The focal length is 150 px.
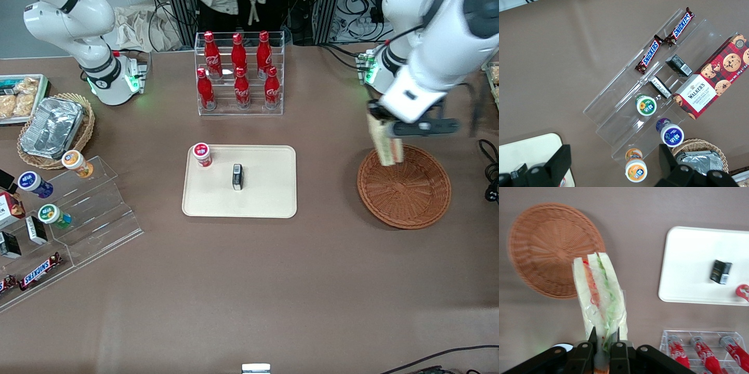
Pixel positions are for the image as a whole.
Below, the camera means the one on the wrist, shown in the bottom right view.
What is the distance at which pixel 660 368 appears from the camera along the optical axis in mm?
91

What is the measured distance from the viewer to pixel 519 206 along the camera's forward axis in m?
0.463

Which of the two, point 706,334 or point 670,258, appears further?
point 706,334

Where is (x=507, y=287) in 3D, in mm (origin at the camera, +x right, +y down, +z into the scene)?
(-430, 19, 552)

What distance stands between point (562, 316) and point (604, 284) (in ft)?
1.676

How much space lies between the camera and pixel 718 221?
48.4cm

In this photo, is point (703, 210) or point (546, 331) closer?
point (703, 210)

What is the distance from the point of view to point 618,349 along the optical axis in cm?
11.0

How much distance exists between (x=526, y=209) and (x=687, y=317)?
0.683m

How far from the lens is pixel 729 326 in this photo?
620 millimetres

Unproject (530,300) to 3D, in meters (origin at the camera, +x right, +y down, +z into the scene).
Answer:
(-0.359, 0.070, 0.572)

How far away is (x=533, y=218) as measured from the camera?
44.2cm

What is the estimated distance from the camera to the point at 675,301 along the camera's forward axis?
22.63 inches

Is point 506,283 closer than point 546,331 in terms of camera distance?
Yes

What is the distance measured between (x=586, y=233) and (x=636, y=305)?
31.3 cm

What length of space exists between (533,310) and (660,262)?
1.685 feet

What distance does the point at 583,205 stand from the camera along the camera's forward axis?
463 mm

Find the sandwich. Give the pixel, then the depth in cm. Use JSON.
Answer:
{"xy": [600, 300], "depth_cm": 14.9}
